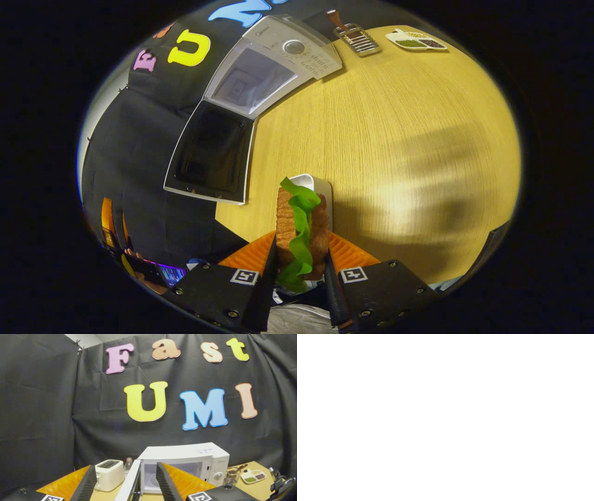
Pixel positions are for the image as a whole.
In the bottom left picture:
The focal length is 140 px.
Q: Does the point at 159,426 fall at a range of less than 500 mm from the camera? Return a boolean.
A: False
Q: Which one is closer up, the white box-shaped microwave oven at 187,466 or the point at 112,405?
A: The white box-shaped microwave oven at 187,466.
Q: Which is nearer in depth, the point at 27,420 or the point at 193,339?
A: The point at 27,420.
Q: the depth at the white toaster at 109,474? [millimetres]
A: Around 682 mm.
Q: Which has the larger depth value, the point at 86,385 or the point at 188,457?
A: The point at 86,385.
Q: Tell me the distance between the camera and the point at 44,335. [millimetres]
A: Around 712 mm.
